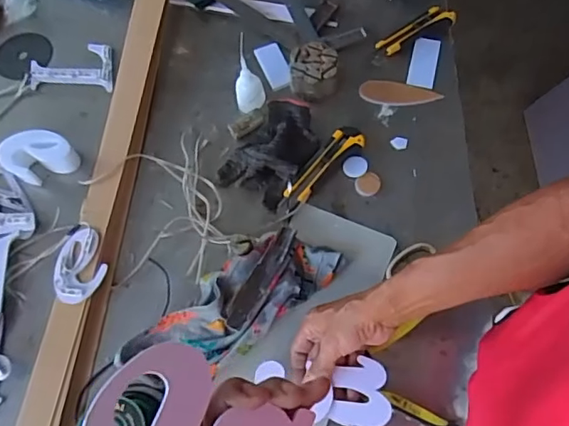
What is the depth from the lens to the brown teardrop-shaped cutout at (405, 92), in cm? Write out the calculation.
Edge pixels: (358, 88), (442, 98)
True size parallel to the image plane ≈ 12.6 cm
Apparent size = √((442 - 358)² + (98 - 88)²) = 85 px
Focal length ≈ 530 px
Depth = focal length · true size / apparent size = 530 · 12.6 / 85 = 78.6 cm
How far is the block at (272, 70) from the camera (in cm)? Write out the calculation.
Edge pixels: (264, 45), (286, 87)
True size parallel to the image plane ≈ 7.4 cm
Apparent size = √((286 - 264)² + (87 - 45)²) = 47 px
Depth = focal length · true size / apparent size = 530 · 7.4 / 47 = 83.4 cm
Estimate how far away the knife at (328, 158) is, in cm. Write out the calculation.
Edge pixels: (284, 198), (358, 131)
True size parallel to the image plane ≈ 13.8 cm
Apparent size = √((358 - 284)² + (198 - 131)²) = 100 px
Depth = focal length · true size / apparent size = 530 · 13.8 / 100 = 73.1 cm
